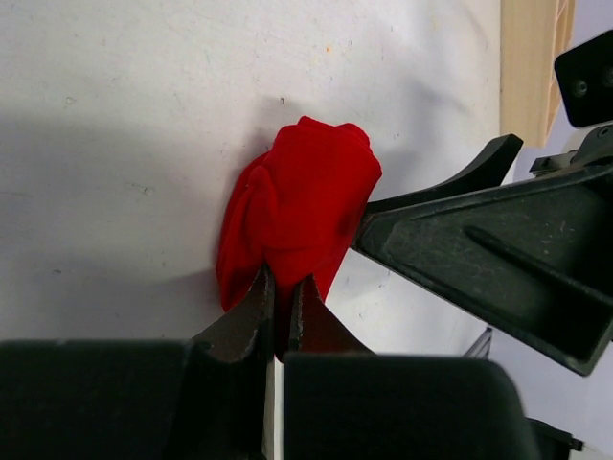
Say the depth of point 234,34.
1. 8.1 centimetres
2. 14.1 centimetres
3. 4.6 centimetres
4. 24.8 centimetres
2. 14.1 centimetres
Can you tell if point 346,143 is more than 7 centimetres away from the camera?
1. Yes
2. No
1. Yes
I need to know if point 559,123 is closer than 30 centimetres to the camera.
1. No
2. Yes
1. No
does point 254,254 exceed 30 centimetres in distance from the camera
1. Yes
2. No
2. No
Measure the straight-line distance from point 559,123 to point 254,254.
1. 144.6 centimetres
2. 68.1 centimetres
2. 68.1 centimetres
